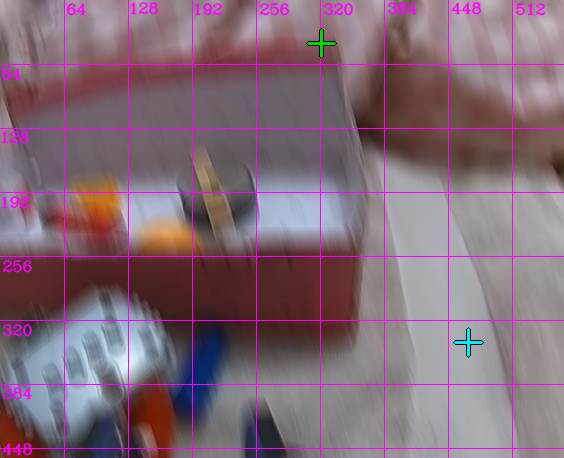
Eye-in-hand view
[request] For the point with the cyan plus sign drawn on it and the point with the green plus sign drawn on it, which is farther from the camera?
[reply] The more distant is the point with the green plus sign drawn on it.
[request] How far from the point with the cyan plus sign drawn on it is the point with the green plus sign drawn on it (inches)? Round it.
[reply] My estimate is 9 in.
